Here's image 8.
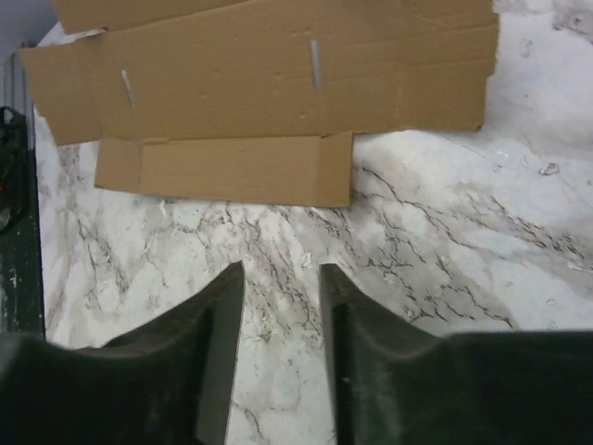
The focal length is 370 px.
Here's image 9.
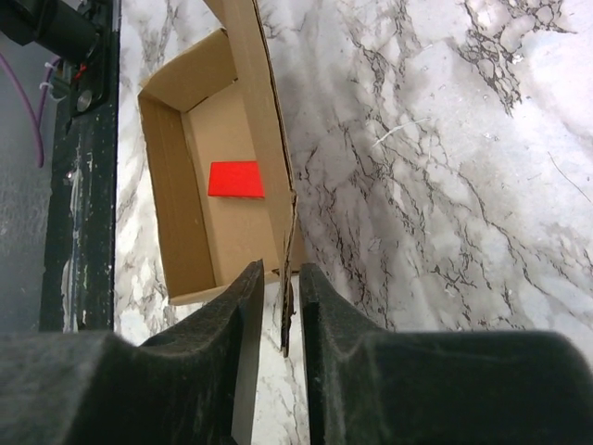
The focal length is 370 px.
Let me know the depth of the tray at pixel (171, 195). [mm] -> 294
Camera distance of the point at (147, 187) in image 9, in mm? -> 379
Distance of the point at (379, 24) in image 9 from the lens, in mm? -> 283
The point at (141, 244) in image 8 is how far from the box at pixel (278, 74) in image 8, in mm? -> 192
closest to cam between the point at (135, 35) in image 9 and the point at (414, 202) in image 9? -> point at (414, 202) in image 9
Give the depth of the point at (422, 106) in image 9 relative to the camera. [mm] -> 252
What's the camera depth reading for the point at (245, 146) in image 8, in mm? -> 273
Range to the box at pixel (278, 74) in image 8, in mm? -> 238
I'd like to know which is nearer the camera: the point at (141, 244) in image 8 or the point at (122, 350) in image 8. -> point at (122, 350) in image 8
